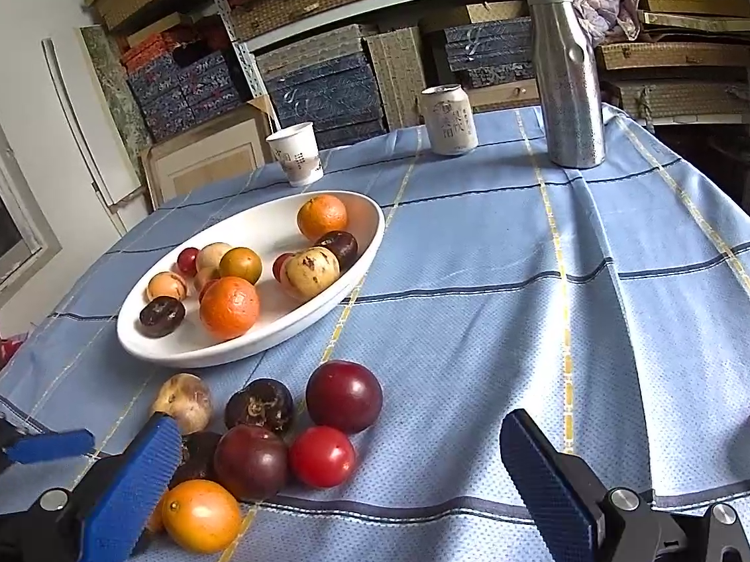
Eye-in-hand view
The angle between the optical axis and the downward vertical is 57°.
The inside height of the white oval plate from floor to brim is 30 mm.
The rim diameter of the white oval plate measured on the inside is 234 mm.
